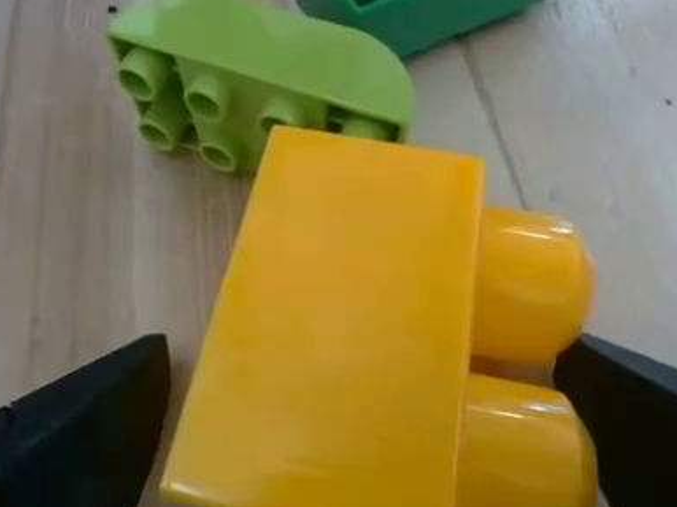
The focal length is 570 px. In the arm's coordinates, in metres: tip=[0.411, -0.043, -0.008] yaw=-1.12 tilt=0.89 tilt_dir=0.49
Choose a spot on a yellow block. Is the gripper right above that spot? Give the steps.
Yellow block: pixel (360, 349)
Where the gripper would land: (373, 362)
Offset right in the picture ≈ -0.003 m
Offset up in the picture ≈ -0.009 m, after correcting for the viewing angle (in raw pixels, the point is above the landing spot)
Picture right, in the arm's axes = (cos(yaw), sin(yaw)) = (cos(-1.12), sin(-1.12)) = (0.436, -0.900)
Picture up, in the arm's axes = (-sin(yaw), cos(yaw)) = (0.900, 0.436)
Move = offset right * picture right + offset up * picture up = -0.003 * (0.436, -0.900) + (-0.009) * (0.900, 0.436) = (-0.009, -0.001) m
Goal = tip + move = (0.411, -0.043) + (-0.009, -0.001) = (0.402, -0.044) m
Distance to move = sqrt((-0.009)^2 + (-0.001)^2) = 0.009 m
Lined up (within 0.02 m)? 0.009 < 0.02, so yes
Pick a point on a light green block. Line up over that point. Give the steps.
Light green block: pixel (260, 78)
Where the gripper would land: (373, 362)
Offset right in the picture ≈ -0.020 m
Offset up in the picture ≈ 0.045 m
Picture right, in the arm's axes = (cos(yaw), sin(yaw)) = (cos(-1.12), sin(-1.12)) = (0.436, -0.900)
Picture up, in the arm's axes = (-sin(yaw), cos(yaw)) = (0.900, 0.436)
Move = offset right * picture right + offset up * picture up = -0.020 * (0.436, -0.900) + 0.045 * (0.900, 0.436) = (0.032, 0.038) m
Goal = tip + move = (0.411, -0.043) + (0.032, 0.038) = (0.443, -0.005) m
Distance to move = sqrt(0.032^2 + 0.038^2) = 0.050 m
Already lined up (within 0.02 m)? 0.050 >= 0.02, so no
